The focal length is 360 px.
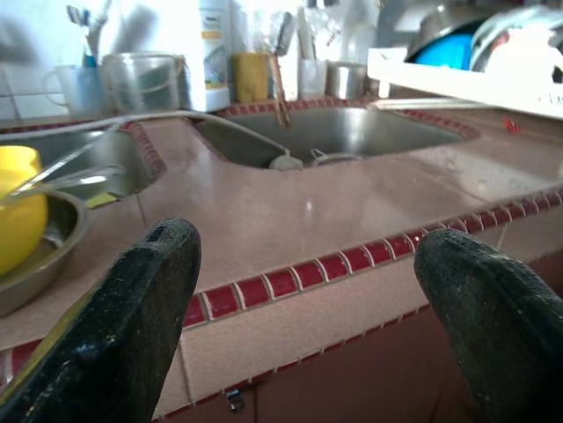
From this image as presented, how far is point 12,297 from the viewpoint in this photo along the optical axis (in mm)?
189

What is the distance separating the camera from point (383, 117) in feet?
2.377

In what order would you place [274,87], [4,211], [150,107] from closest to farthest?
1. [4,211]
2. [150,107]
3. [274,87]

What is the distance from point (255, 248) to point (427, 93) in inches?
23.13

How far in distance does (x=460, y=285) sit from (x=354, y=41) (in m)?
0.784

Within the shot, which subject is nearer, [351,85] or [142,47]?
[142,47]

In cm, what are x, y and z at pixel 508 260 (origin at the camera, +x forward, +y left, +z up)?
(7.5, -4.8, -1.1)

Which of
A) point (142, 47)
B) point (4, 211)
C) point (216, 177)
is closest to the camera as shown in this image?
point (4, 211)

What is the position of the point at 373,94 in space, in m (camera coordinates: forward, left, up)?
(0.808, -0.204, 0.261)

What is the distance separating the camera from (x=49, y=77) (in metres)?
0.588

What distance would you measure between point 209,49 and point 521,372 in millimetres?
632

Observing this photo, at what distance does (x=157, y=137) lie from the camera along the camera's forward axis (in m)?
0.502

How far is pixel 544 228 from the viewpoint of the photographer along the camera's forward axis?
1.161 feet

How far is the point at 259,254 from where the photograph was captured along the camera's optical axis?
252mm

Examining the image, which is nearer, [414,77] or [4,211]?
[4,211]

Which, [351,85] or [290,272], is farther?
[351,85]

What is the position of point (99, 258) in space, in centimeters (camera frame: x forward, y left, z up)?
(24.4, 12.7, -3.4)

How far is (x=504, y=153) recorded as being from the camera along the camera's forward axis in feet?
1.494

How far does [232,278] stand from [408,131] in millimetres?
569

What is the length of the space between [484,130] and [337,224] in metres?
0.405

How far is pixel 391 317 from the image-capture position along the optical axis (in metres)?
0.298

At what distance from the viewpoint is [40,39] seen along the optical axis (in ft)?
1.845

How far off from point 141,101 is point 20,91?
206 millimetres
